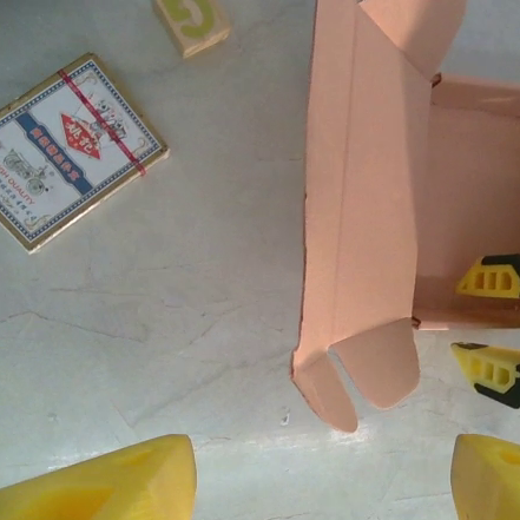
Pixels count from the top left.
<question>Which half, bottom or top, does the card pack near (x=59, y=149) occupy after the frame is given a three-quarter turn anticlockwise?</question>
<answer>top</answer>
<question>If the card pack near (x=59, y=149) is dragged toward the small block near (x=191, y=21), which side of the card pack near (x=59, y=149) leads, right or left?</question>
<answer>right</answer>
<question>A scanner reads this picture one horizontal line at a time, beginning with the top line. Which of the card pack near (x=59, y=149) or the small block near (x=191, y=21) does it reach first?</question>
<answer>the small block</answer>
